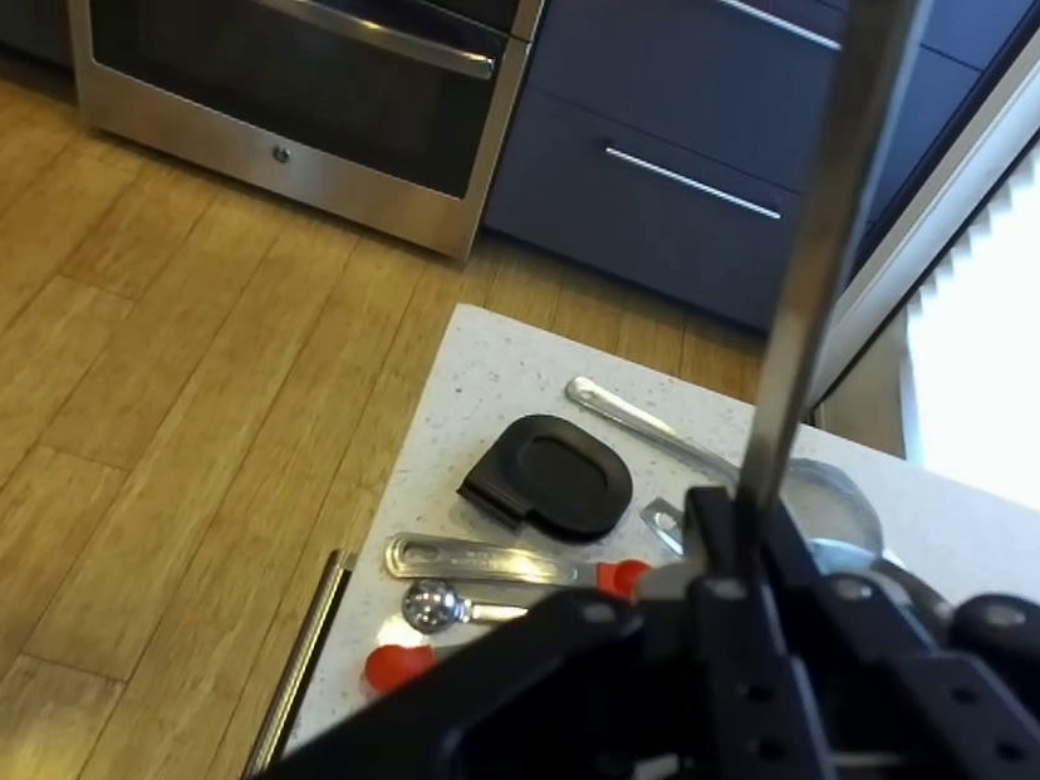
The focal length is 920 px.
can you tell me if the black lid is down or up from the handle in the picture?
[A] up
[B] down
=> B
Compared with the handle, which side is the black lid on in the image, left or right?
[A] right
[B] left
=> B
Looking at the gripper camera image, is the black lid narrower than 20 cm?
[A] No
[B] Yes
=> B
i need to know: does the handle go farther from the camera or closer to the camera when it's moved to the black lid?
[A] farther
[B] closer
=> A
